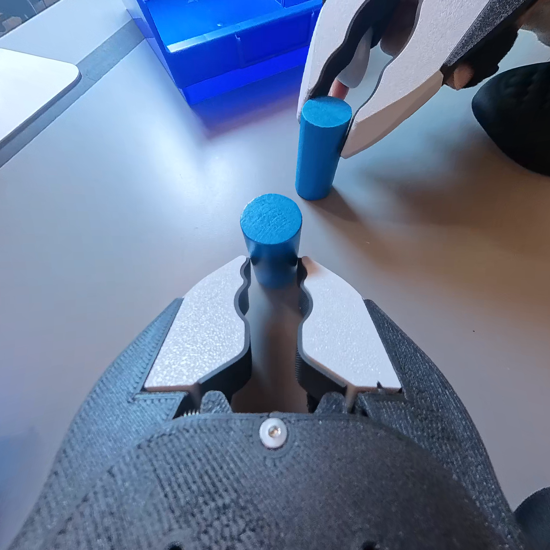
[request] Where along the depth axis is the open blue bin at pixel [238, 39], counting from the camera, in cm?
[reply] 19.7
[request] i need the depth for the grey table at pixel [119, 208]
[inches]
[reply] 7.5
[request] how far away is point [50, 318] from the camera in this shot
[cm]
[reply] 15.5
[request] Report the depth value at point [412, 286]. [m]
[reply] 0.156
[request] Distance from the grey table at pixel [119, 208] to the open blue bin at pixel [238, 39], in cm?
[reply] 17.6
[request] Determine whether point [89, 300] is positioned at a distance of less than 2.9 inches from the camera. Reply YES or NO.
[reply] NO
